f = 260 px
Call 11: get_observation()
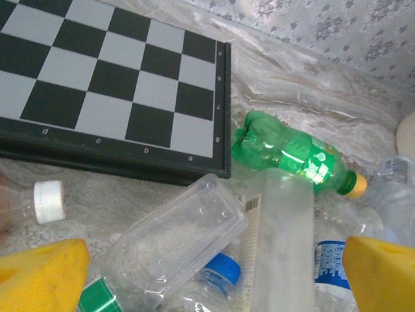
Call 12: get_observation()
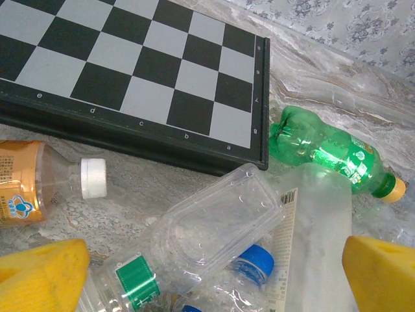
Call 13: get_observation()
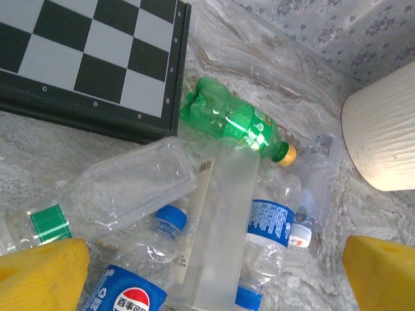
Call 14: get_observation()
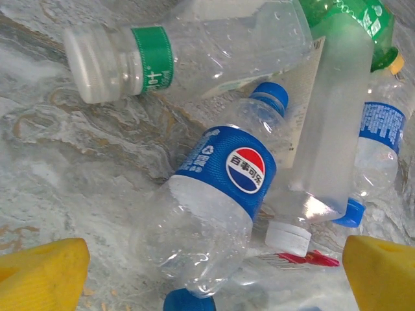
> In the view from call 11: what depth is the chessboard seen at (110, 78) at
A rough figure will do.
24 centimetres
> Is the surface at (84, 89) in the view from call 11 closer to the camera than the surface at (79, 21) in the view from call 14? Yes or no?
no
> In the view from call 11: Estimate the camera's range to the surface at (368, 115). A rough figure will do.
43 centimetres
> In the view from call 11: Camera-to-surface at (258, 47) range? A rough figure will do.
40 centimetres
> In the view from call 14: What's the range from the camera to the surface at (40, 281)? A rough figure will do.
7 centimetres
